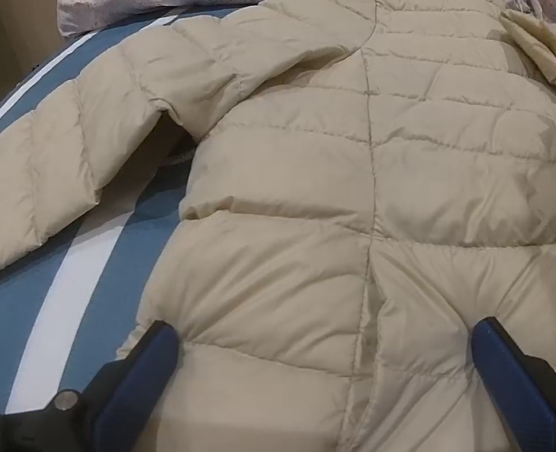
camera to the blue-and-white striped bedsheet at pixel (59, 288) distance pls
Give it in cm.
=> 14.2 centimeters.
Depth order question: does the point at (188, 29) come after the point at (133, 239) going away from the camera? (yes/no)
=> Yes.
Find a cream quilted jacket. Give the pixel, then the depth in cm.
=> (385, 209), 11.8 centimeters
